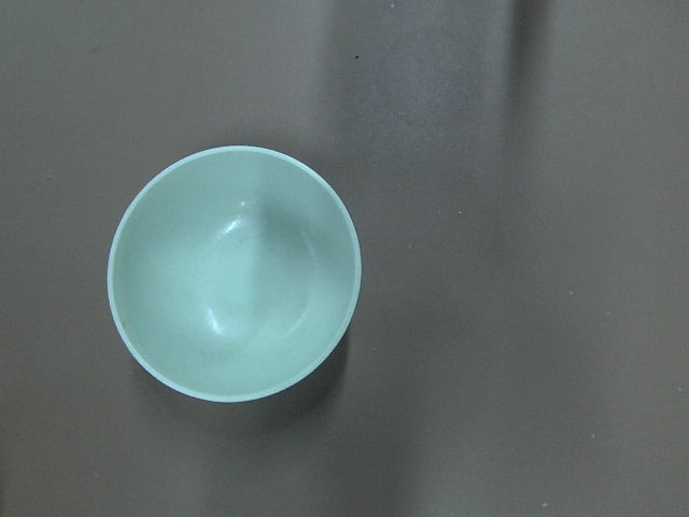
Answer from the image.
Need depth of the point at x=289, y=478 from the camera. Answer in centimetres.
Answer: 29.6 centimetres
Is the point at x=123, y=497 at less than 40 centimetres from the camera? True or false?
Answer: True
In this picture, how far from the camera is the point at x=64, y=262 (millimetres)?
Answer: 323 millimetres
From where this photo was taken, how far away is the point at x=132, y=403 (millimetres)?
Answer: 308 millimetres
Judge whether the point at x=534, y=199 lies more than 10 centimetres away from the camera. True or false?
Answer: True
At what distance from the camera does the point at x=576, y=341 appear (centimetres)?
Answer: 29.6 centimetres
